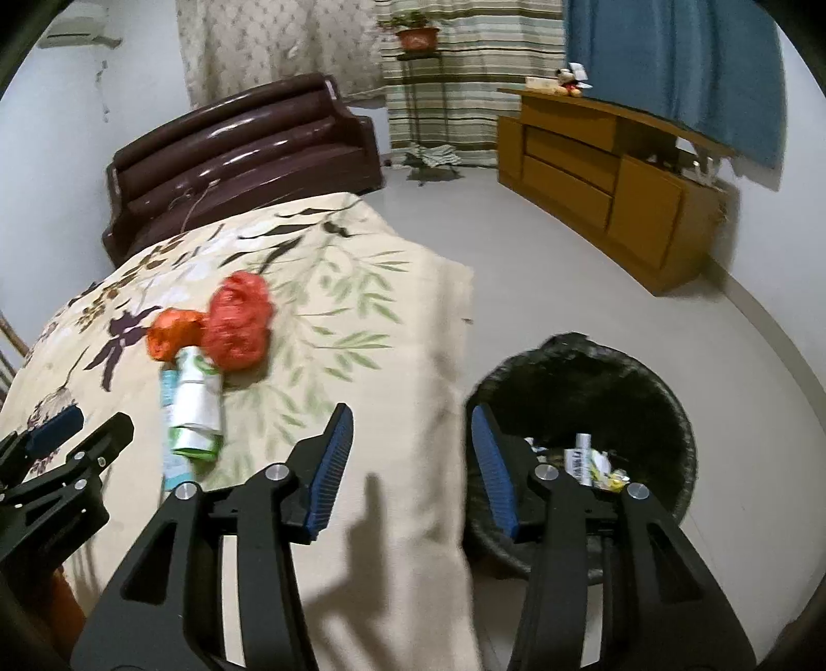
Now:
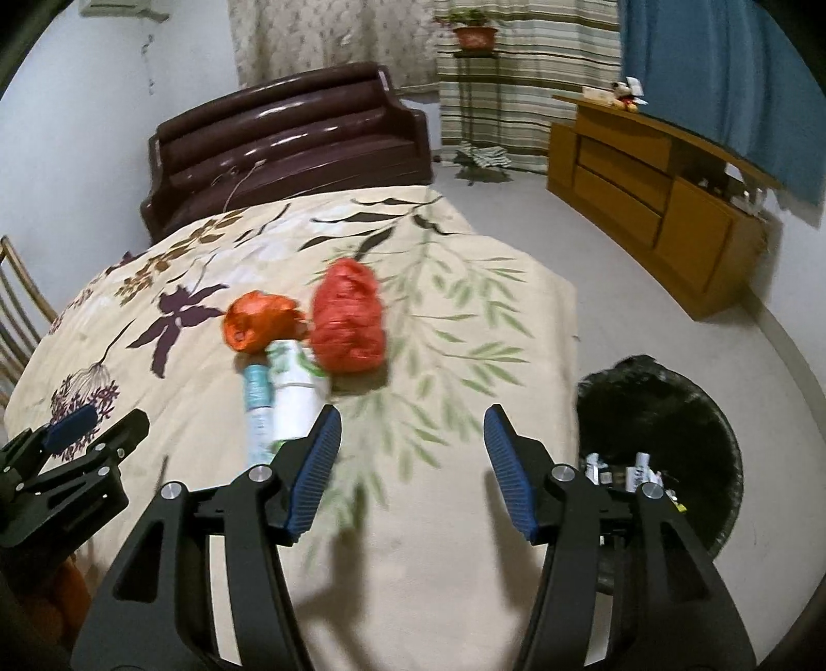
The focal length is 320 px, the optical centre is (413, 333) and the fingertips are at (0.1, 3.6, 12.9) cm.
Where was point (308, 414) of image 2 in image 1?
[196, 407]
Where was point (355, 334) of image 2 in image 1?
[232, 335]
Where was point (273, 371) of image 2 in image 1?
[179, 374]
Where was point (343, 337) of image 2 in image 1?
[223, 339]
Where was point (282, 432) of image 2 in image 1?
[177, 423]
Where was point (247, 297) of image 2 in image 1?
[163, 314]
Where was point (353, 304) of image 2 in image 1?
[232, 310]
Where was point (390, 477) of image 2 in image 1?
[259, 456]
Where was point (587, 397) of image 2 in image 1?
[507, 381]
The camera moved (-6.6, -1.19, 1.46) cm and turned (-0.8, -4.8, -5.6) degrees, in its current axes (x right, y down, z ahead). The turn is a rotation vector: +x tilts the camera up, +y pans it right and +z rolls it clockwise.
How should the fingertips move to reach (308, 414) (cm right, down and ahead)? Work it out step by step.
Match in image 1: (196, 407)
Lens distortion: too large to triangulate
Depth: about 14.8 cm
Right of the camera: about -5.2 cm
Down from the camera: about 4.0 cm
Offset = (right, down, depth) - fingertips = (-5.2, 4.0, 14.8) - (0.1, 3.6, 12.9) = (-5.3, 0.4, 1.9) cm
Is that point where the fingertips would close? no
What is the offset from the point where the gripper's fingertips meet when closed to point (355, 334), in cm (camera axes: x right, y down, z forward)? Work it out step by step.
Match in image 1: (232, 335)
Lens distortion: too large to triangulate
Depth: about 17.2 cm
Right of the camera = (x - centre x) * depth / focal length = (355 - 413) * 17.2 / 320 = -3.1 cm
Down from the camera = (y - centre y) * depth / focal length = (334 - 333) * 17.2 / 320 = 0.1 cm
Offset = (right, down, depth) - fingertips = (-3.1, 0.1, 17.2) - (0.1, 3.6, 12.9) = (-3.2, -3.5, 4.3) cm
Is that point where the fingertips would close? no
